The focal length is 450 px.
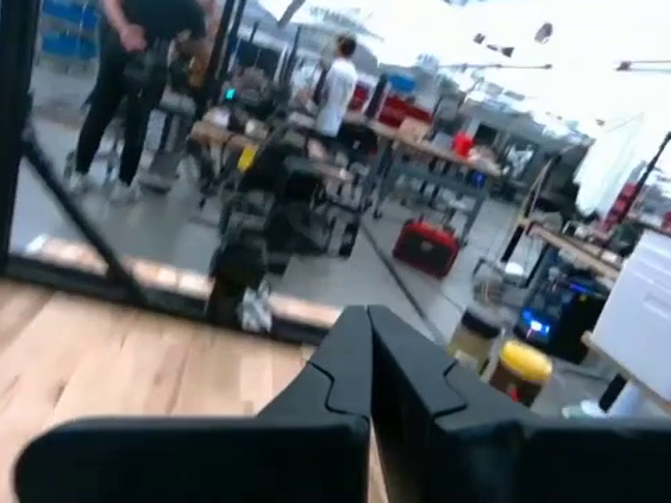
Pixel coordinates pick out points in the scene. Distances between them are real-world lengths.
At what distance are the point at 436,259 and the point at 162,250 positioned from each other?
249.6 cm

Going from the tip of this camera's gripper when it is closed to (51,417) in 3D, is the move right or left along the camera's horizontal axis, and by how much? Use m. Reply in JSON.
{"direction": "left", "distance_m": 0.325}

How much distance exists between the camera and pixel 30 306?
65.3cm

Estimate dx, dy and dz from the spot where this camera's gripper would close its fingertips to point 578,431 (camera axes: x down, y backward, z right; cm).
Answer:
(-0.4, 7.3, 1.3)

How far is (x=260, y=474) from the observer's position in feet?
0.12

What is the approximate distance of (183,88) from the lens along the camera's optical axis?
2.82 m

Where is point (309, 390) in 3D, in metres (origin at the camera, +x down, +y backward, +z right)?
(0.020, -0.064, -0.004)

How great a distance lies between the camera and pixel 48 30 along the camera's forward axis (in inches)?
195.61

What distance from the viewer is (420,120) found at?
5174 mm

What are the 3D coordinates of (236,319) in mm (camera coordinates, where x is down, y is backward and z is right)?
(118, -790, -173)

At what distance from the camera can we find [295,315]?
0.90m

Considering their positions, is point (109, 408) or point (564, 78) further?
point (564, 78)

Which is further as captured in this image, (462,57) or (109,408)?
(462,57)

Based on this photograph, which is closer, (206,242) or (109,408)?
(109,408)

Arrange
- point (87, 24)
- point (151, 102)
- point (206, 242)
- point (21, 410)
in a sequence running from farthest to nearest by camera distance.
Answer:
point (87, 24), point (206, 242), point (151, 102), point (21, 410)

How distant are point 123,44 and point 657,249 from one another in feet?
8.68

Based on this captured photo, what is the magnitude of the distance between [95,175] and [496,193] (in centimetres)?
421.0

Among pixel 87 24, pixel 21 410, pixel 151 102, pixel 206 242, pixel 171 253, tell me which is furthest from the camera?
pixel 87 24

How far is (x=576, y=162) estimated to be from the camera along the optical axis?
4.32m

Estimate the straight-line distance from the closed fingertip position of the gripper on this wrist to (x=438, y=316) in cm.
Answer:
338.9

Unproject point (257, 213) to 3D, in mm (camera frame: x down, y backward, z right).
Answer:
(-48, -569, -98)

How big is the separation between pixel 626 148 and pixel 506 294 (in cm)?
182.1

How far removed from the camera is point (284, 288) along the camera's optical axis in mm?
2965

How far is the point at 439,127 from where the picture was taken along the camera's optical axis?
5459 mm

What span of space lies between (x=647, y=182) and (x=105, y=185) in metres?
4.33

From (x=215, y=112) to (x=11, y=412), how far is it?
2.31 meters

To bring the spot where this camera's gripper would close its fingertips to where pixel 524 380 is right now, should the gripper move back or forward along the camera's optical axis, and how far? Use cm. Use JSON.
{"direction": "forward", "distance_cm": 33.2}
